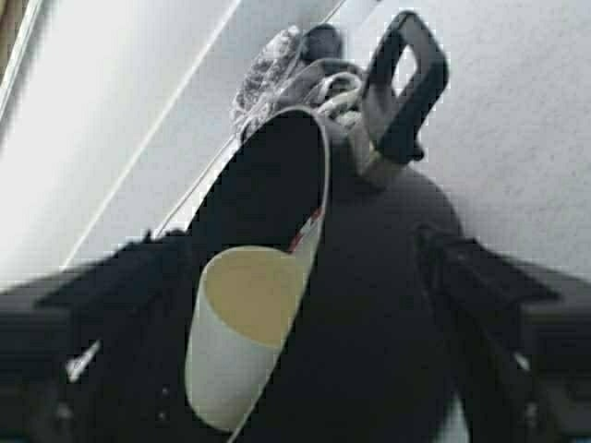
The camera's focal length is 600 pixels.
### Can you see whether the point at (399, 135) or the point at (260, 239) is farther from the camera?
the point at (260, 239)

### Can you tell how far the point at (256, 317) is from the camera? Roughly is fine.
approximately 0.29 meters

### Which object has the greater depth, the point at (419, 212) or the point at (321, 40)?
the point at (321, 40)

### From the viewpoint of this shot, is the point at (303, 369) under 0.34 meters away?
yep

